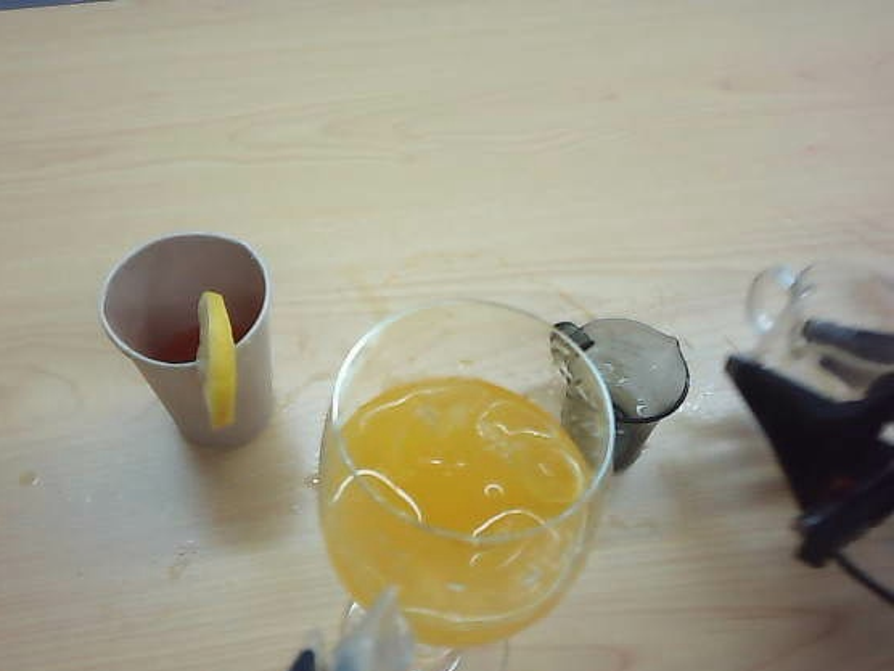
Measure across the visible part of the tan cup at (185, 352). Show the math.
Physical span ≈ 10.3 cm
Edge pixels: (183, 233), (188, 439)
Span in the image = √((188 - 183)² + (439 - 233)²) = 206 px
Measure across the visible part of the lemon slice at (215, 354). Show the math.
Physical span ≈ 5.4 cm
Edge pixels: (209, 291), (223, 427)
Span in the image = √((223 - 209)² + (427 - 291)²) = 137 px
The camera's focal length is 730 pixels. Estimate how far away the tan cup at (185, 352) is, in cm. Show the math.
Distance = focal length × physical span / span in the image = 730 × 10.3 / 206 = 36.5 cm
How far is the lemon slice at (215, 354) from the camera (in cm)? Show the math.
Distance = focal length × physical span / span in the image = 730 × 5.4 / 137 = 28.8 cm
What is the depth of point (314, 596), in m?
0.340
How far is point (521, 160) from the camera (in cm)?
50.7
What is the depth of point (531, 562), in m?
0.185
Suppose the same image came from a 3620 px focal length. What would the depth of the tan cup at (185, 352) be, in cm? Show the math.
Distance = focal length × physical span / span in the image = 3620 × 10.3 / 206 = 181.0 cm
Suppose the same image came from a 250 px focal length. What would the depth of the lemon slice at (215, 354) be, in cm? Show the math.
Distance = focal length × physical span / span in the image = 250 × 5.4 / 137 = 9.9 cm
